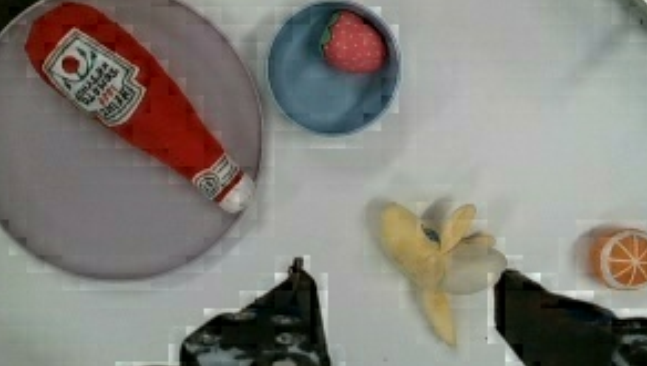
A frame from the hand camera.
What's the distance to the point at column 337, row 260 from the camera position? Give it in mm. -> 628 mm
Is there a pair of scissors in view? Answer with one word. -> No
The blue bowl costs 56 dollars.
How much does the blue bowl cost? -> 56 dollars
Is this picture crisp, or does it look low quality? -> It looks fairly low quality, with soft detail and blocky compression marks.
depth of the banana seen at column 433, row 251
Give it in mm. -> 614 mm
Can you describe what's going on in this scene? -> A dark two-fingered gripper reaches in over a white surface with several toy-like food items on it. A red ketchup bottle lies on a large round plate, and a strawberry sits in a blue bowl. A peeled banana and an orange piece rest directly on the surface.
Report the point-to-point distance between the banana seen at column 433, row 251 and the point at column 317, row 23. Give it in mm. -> 225 mm
